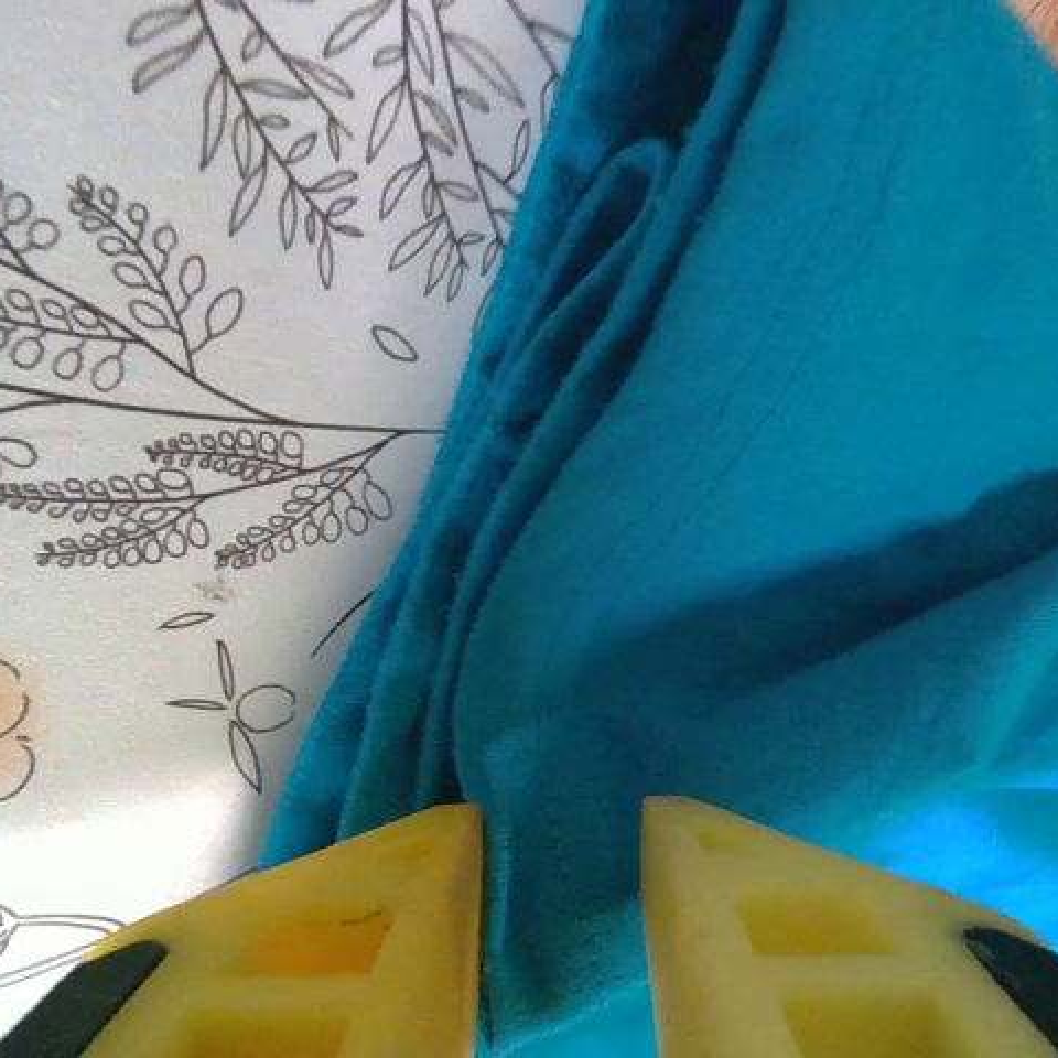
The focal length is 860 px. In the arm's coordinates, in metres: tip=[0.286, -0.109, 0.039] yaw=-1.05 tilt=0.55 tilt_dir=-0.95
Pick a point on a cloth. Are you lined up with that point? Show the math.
Cloth: at (832, 523)
Where the gripper would land: (524, 799)
Offset right in the picture ≈ 0.051 m
Offset up in the picture ≈ 0.022 m
Picture right, in the arm's axes = (cos(yaw), sin(yaw)) = (cos(-1.05), sin(-1.05)) = (0.498, -0.867)
Picture up, in the arm's axes = (-sin(yaw), cos(yaw)) = (0.867, 0.498)
Move = offset right × picture right + offset up × picture up = 0.051 × (0.498, -0.867) + 0.022 × (0.867, 0.498) = (0.044, -0.033) m
Target = tip + move = (0.286, -0.109) + (0.044, -0.033) = (0.330, -0.142) m
Distance to move = √(0.044² + (-0.033)²) = 0.055 m
Lined up (within 0.02 m)? 0.055 ≥ 0.02, so no
